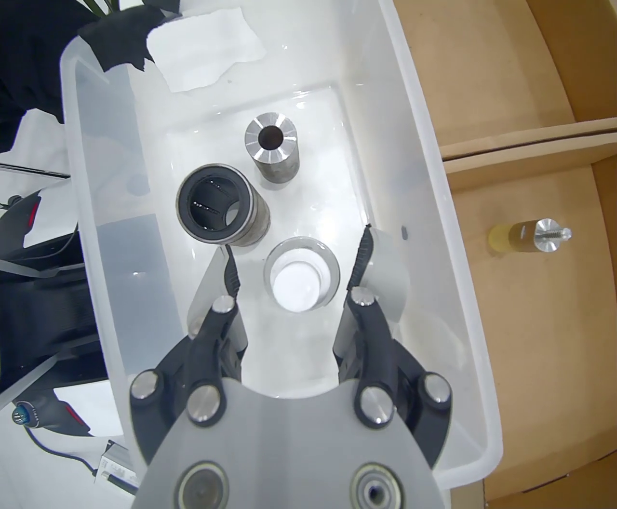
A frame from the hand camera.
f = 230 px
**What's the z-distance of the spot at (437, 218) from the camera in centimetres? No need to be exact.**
About 11 centimeters

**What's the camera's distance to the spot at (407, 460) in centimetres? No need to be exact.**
About 5 centimeters

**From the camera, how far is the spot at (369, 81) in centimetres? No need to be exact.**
About 15 centimeters

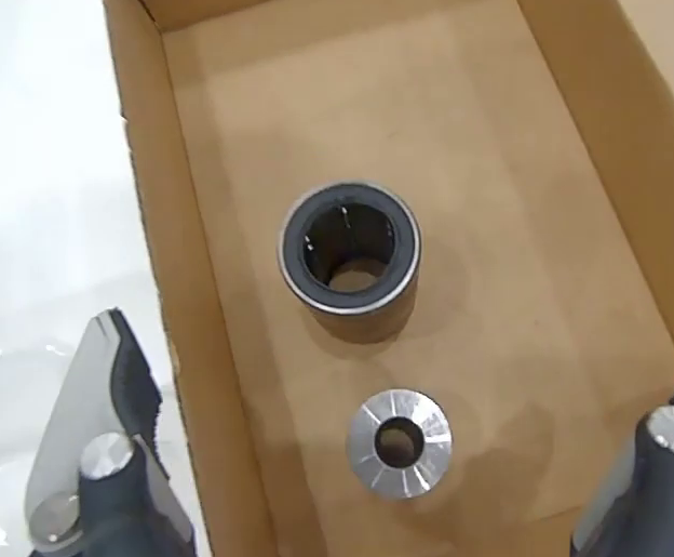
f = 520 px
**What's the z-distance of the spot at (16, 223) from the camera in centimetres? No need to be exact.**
About 29 centimeters

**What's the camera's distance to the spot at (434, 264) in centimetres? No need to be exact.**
About 24 centimeters

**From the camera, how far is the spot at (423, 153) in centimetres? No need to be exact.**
About 26 centimeters

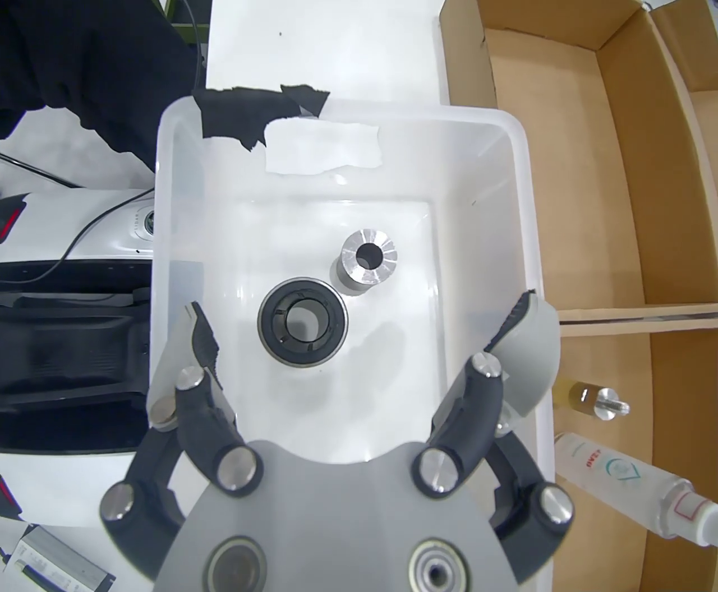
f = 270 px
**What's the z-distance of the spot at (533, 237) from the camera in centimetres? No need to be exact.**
About 14 centimeters

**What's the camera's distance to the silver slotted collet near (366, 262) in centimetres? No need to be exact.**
About 18 centimeters

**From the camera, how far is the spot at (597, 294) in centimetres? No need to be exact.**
About 24 centimeters

